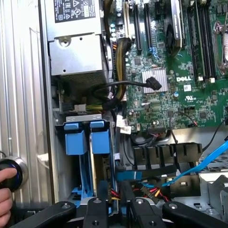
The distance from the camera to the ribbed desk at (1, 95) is 40 cm.
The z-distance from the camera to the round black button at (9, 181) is 34 cm.
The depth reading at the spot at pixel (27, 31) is 41 cm.
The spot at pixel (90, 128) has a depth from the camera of 24 cm.
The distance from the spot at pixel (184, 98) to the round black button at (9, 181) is 37 cm.
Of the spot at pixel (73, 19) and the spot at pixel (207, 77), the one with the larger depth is the spot at pixel (207, 77).
